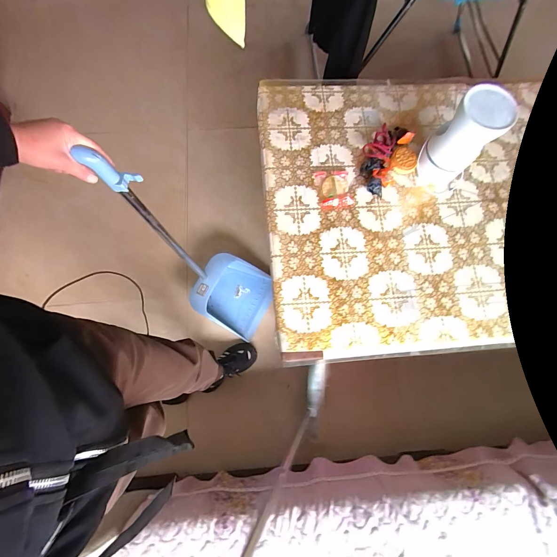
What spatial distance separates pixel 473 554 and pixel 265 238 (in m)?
1.074

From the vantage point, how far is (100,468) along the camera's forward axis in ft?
0.924

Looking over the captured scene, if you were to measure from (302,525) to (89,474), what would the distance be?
565mm

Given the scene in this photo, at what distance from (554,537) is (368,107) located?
3.741 ft

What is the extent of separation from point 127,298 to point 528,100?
1.485 meters

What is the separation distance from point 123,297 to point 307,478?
2.878 feet

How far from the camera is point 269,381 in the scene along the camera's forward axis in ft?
3.624

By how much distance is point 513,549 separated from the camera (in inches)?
24.66

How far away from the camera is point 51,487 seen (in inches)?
8.19

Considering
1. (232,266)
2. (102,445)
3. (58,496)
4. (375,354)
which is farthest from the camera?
(232,266)

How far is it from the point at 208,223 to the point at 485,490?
1215 millimetres

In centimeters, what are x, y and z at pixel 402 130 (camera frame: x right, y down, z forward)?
(34.7, -41.3, 80.6)

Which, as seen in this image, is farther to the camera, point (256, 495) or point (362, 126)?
point (362, 126)

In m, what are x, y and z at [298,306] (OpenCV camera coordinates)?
(0.048, 0.067, 0.706)

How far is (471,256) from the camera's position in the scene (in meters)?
0.760

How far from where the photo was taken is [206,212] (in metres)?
1.263

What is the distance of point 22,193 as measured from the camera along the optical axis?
1.165 meters

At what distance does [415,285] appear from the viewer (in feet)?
2.403

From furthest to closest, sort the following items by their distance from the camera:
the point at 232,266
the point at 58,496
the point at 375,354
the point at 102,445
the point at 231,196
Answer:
the point at 231,196
the point at 232,266
the point at 375,354
the point at 102,445
the point at 58,496

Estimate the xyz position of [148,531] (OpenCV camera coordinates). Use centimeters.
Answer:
(-28.9, 56.2, 64.2)

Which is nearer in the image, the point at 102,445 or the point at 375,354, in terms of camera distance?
the point at 102,445

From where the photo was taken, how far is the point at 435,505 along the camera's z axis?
65.3 cm

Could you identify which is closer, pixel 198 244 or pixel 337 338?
pixel 337 338
